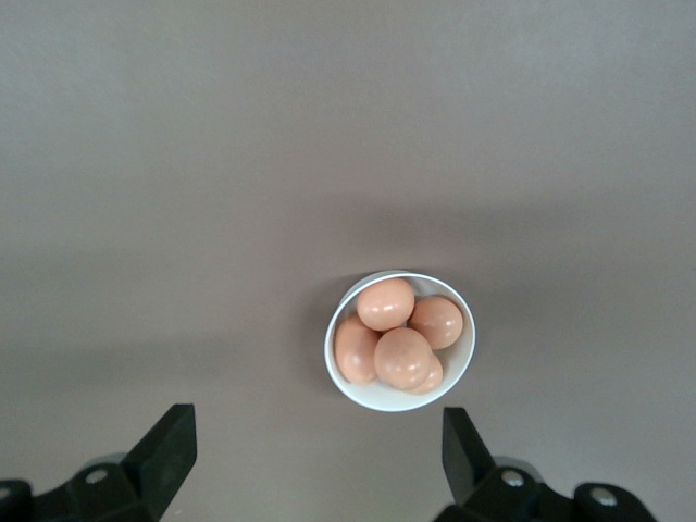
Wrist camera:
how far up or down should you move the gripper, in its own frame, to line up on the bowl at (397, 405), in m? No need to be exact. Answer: 0.08 m down
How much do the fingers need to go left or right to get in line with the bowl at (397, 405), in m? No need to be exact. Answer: 0.05 m right
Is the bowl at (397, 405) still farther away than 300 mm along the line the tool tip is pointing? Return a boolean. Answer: False
